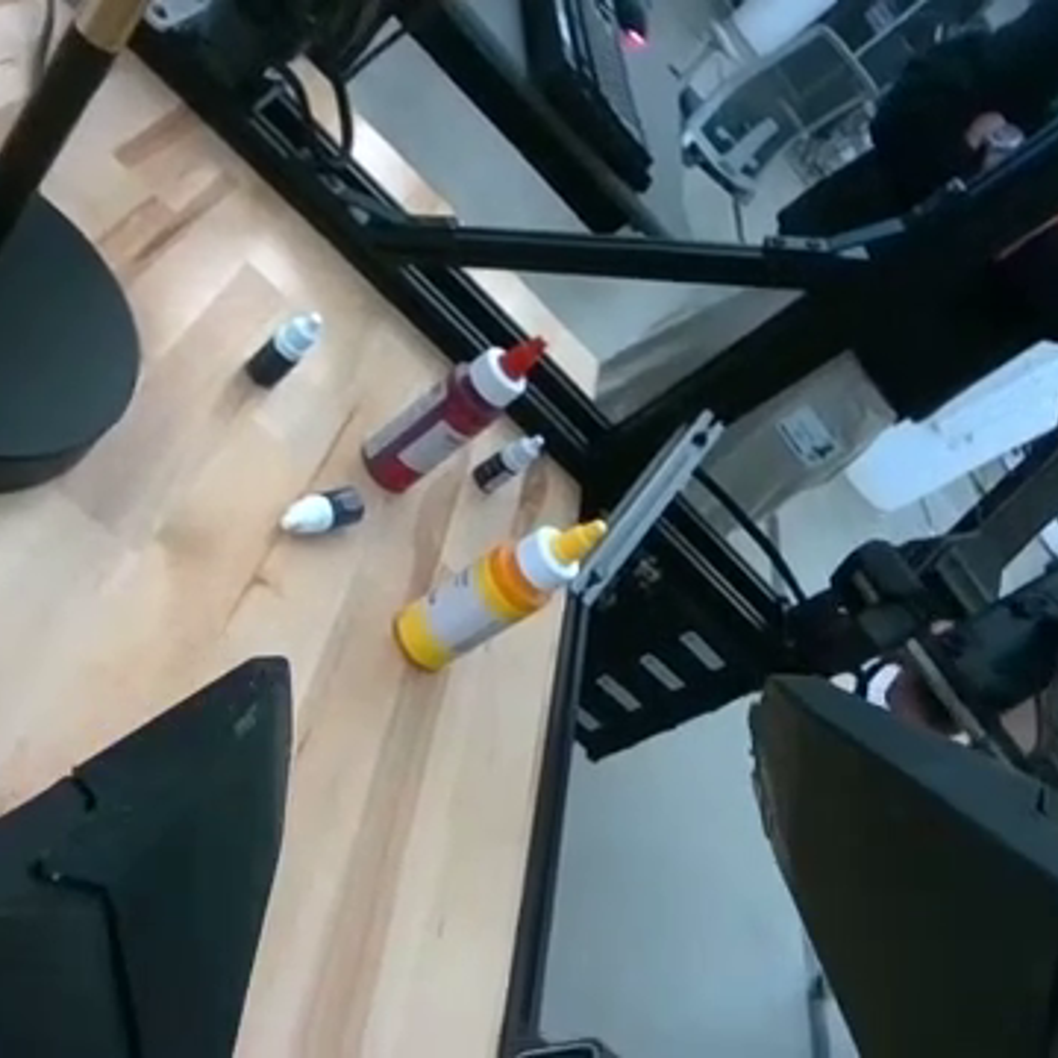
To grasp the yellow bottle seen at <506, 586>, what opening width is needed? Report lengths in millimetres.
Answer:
32 mm
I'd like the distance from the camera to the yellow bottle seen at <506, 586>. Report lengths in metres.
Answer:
0.431 m
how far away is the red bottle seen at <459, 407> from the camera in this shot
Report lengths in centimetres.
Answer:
48.2 cm
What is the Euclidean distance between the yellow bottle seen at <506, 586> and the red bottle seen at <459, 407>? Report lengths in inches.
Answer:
4.1 in
